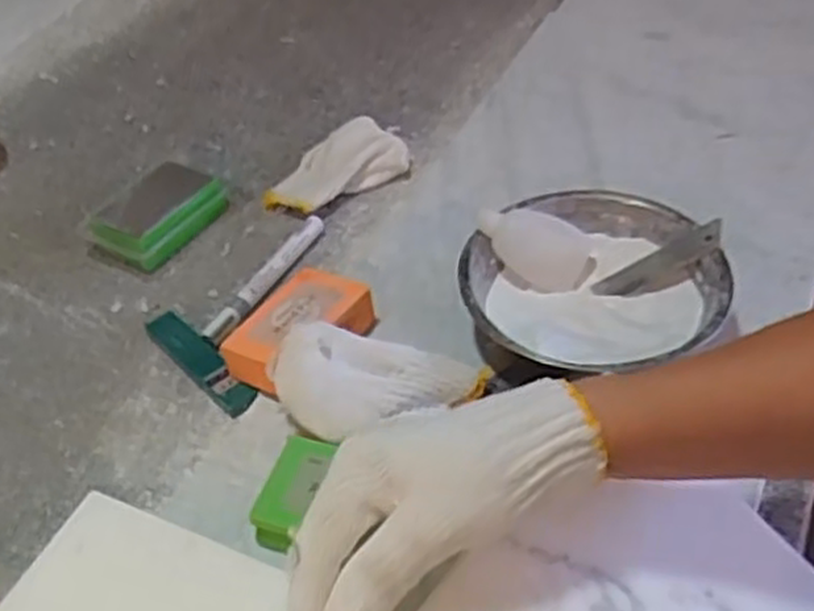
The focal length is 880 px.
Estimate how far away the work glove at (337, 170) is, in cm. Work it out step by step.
Endpoints: (264, 205), (400, 138)
True size ≈ 12.6 cm
Apparent size = √((400 − 264)² + (205 − 138)²) = 152 px
Depth = focal length × true size / apparent size = 880 × 12.6 / 152 = 72.9 cm
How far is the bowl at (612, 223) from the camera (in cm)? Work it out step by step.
Endpoints: (458, 287), (733, 287)
True size ≈ 18.0 cm
Apparent size = 733 − 458 = 275 px
Depth = focal length × true size / apparent size = 880 × 18.0 / 275 = 57.6 cm
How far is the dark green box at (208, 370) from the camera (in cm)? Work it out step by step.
Endpoints: (157, 316), (249, 407)
True size ≈ 9.0 cm
Apparent size = √((249 − 157)² + (407 − 316)²) = 129 px
Depth = focal length × true size / apparent size = 880 × 9.0 / 129 = 61.4 cm
